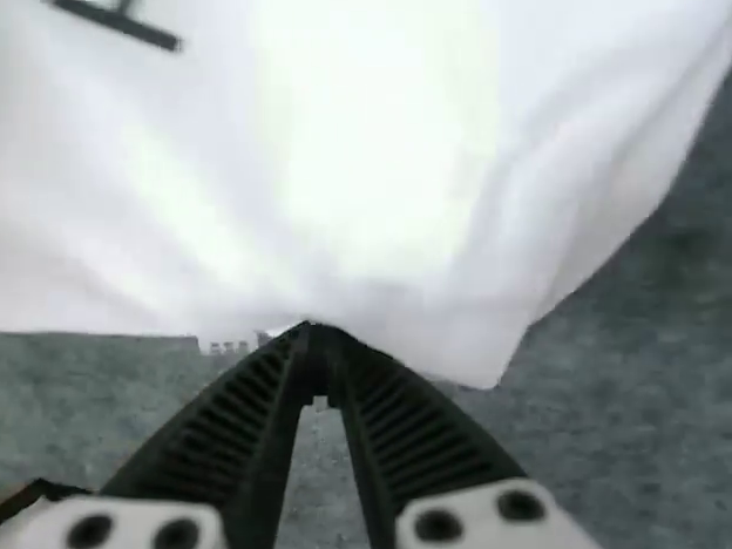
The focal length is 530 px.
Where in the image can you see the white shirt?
(378,168)

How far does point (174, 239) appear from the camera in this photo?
0.12 meters

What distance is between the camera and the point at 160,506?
0.253ft

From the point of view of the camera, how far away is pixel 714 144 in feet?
0.34

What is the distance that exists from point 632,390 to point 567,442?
25 millimetres

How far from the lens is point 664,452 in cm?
14.9

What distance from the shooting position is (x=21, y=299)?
0.458 ft

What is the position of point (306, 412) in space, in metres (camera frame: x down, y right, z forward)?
(0.040, -0.017, 0.156)

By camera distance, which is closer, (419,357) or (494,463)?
(494,463)

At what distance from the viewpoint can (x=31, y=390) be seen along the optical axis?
0.542 ft

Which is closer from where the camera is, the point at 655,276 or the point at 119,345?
the point at 655,276

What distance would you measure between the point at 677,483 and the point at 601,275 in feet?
0.26

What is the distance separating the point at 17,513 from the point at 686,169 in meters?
0.24

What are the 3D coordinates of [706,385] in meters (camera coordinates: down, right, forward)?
(0.028, 0.085, 0.135)

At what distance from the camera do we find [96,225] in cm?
12.5

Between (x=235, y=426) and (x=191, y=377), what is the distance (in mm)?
63

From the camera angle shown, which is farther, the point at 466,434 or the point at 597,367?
the point at 597,367

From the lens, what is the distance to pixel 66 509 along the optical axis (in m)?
0.08
